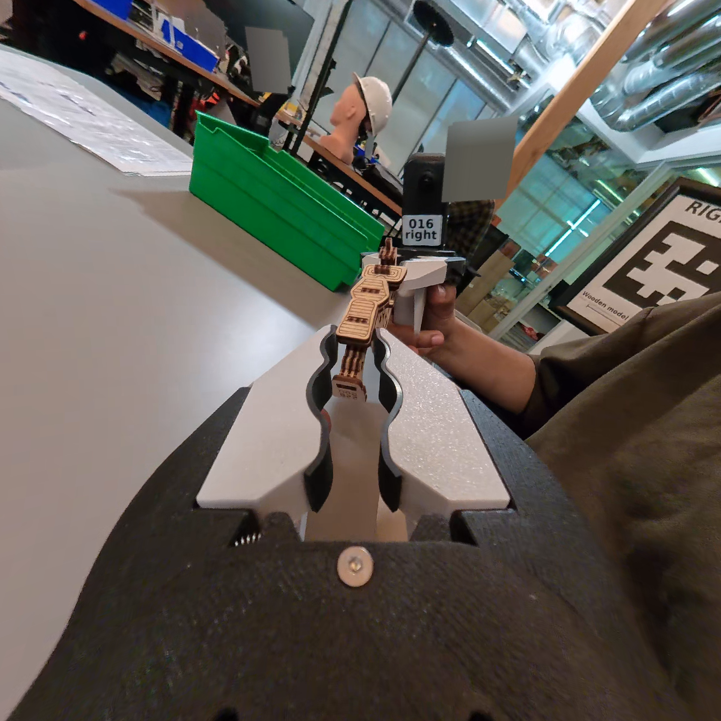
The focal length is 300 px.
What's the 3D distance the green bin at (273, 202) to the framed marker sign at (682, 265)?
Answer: 728 mm
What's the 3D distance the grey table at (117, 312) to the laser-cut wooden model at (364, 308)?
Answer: 204 mm
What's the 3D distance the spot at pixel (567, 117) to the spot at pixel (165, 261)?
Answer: 3007 mm
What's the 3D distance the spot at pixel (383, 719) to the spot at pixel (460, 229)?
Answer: 1981 mm
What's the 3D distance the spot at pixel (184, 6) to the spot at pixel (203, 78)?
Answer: 353 mm
